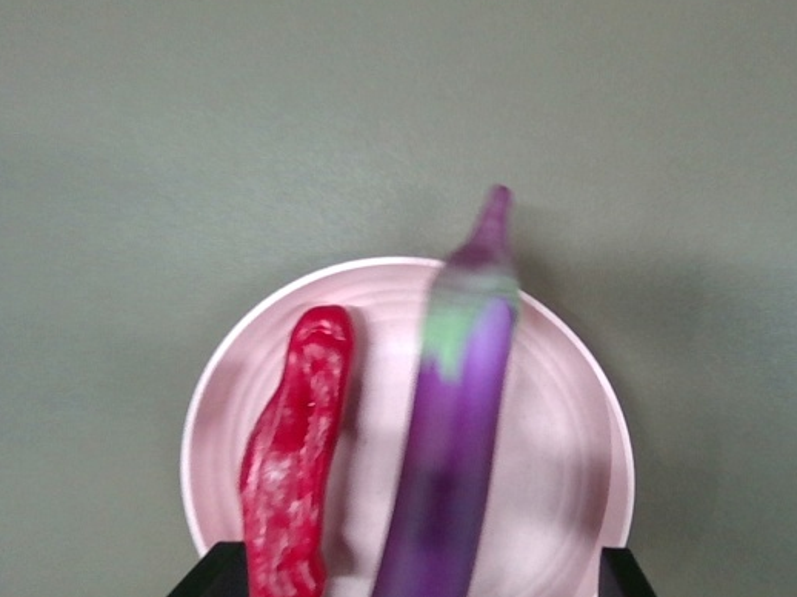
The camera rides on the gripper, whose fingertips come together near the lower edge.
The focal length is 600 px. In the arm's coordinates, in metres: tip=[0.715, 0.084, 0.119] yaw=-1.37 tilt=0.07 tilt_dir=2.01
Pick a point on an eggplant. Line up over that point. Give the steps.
Eggplant: pixel (443, 490)
Where the gripper would land: (446, 501)
Error right in the image ≈ -0.001 m
Error up in the image ≈ 0.004 m
Image right, in the arm's axes = (cos(yaw), sin(yaw)) = (cos(-1.37), sin(-1.37)) = (0.199, -0.980)
Image up, in the arm's axes = (-sin(yaw), cos(yaw)) = (0.980, 0.199)
Move = error right × image right + error up × image up = -0.001 × (0.199, -0.980) + 0.004 × (0.980, 0.199) = (0.004, 0.002) m
Target = tip + move = (0.715, 0.084) + (0.004, 0.002) = (0.719, 0.086) m
Distance to move = √(0.004² + 0.002²) = 0.004 m
Lined up before moving (within 0.02 m)? 0.004 < 0.02, so yes
